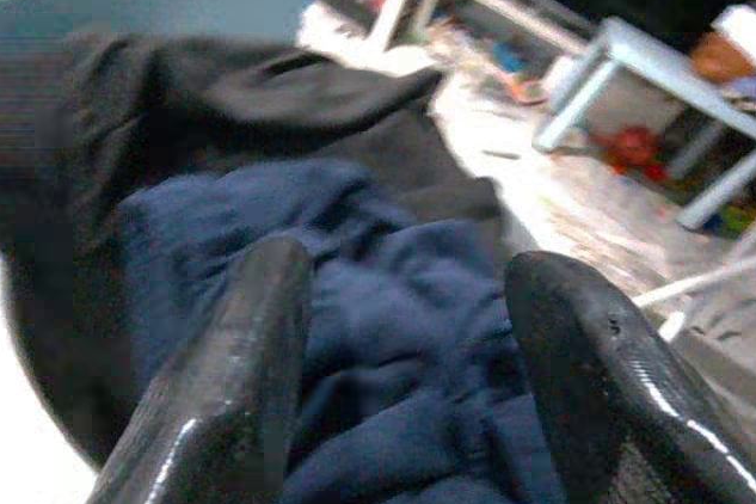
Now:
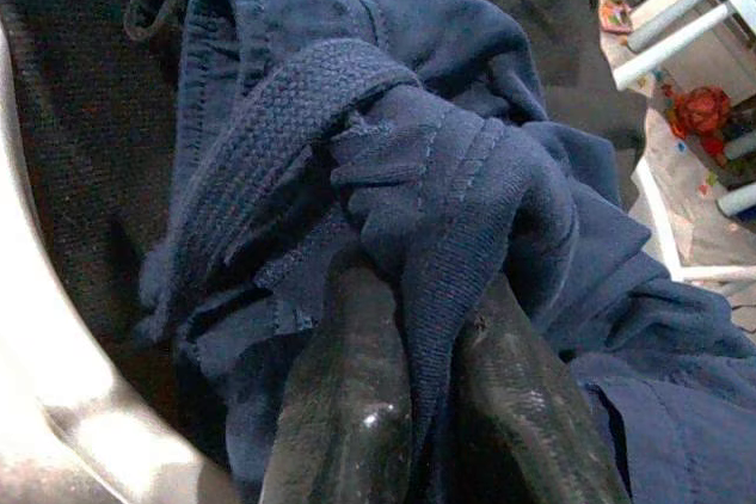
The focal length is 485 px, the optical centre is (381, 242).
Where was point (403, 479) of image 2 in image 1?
on the gripper
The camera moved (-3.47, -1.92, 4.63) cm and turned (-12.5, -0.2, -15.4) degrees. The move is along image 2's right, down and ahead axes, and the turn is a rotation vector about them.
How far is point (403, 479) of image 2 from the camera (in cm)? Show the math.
Match in image 1: it moves with the camera, so can't triangulate
Depth ≈ 5.4 cm
